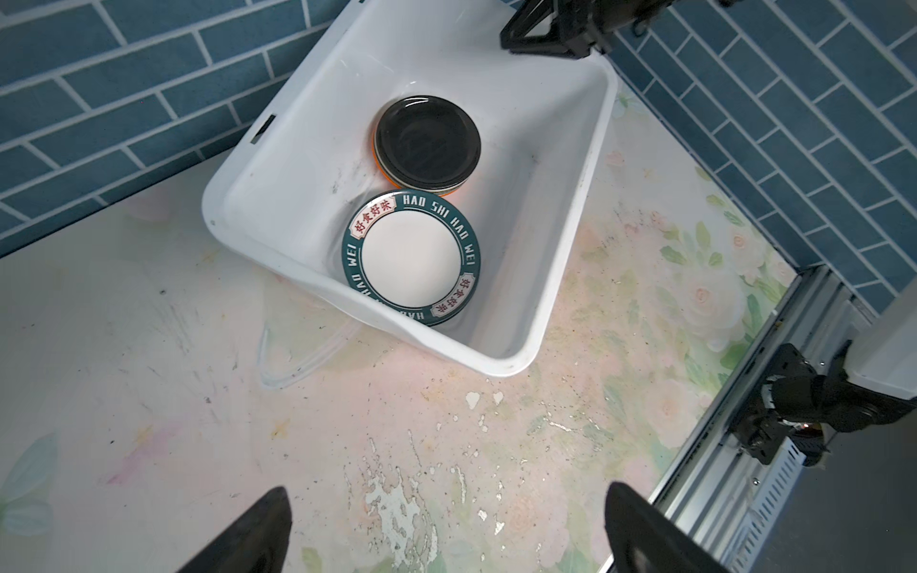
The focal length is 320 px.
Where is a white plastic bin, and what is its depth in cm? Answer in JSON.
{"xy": [297, 175], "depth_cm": 34.8}
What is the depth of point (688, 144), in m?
0.67
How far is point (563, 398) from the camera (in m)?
0.44
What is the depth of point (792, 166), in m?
0.57
